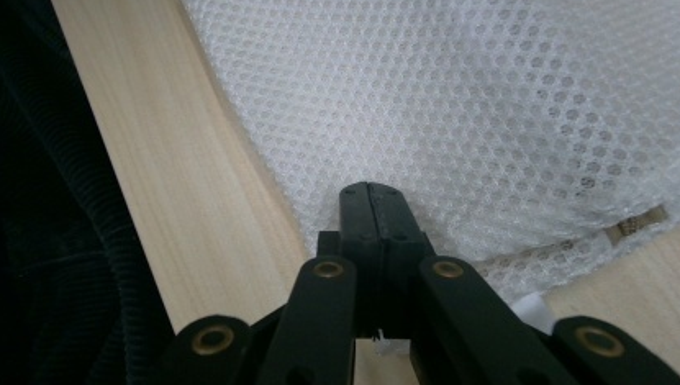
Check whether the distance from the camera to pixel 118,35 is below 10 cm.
nope
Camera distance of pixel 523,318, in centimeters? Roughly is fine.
It's 9 cm away.
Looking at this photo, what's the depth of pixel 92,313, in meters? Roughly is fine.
Maybe 0.16 m.
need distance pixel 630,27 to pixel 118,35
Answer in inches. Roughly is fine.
It's about 7 in.
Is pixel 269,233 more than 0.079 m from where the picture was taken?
yep
